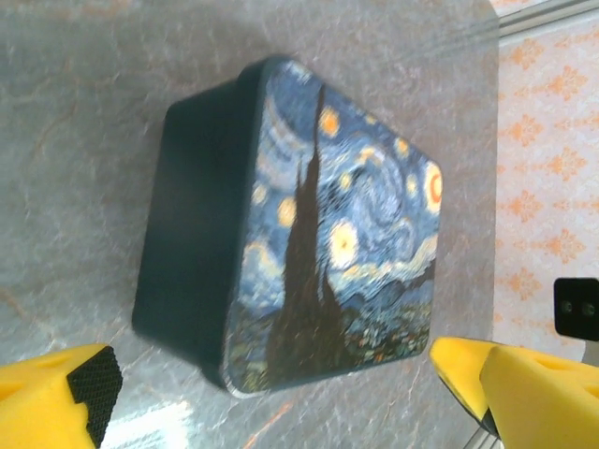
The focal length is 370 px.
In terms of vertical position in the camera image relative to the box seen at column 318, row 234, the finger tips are further down.
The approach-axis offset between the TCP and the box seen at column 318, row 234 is 7.0 centimeters.
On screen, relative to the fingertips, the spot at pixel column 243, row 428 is lower.
